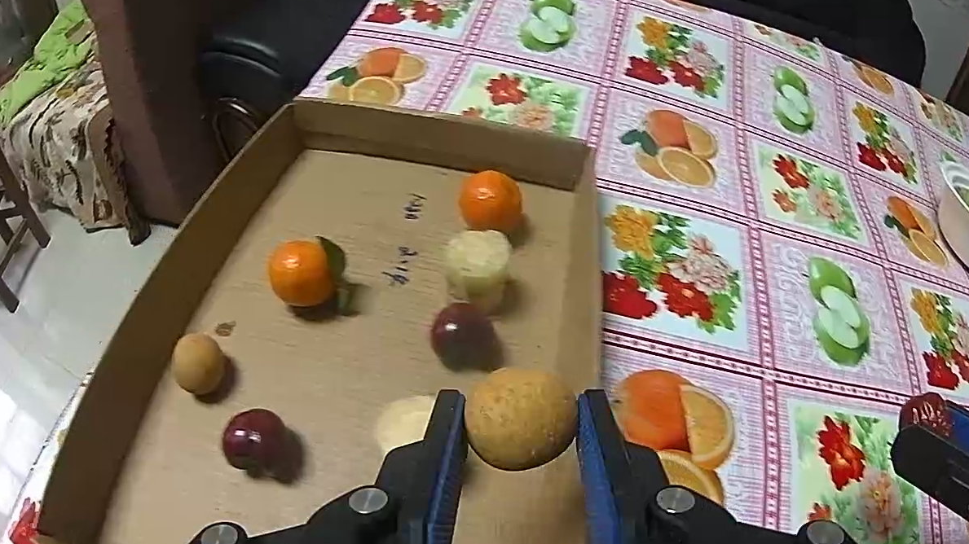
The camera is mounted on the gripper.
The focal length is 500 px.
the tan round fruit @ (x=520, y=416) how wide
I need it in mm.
26mm
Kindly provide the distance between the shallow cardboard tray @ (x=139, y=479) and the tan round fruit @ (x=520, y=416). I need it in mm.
191mm
